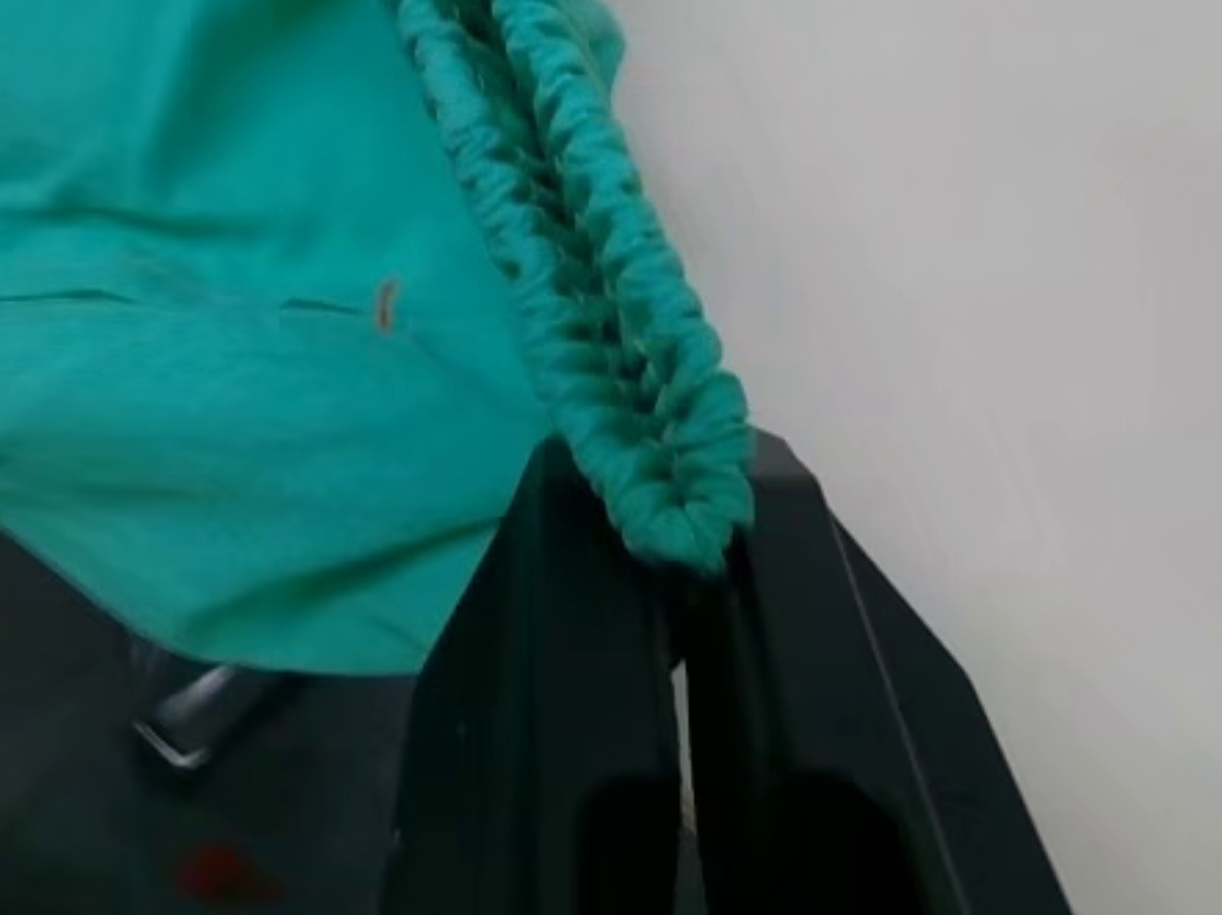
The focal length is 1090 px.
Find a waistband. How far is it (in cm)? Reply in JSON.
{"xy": [573, 272], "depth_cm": 7.8}
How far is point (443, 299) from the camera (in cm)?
10.9
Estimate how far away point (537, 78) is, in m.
0.081
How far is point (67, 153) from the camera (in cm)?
11.5
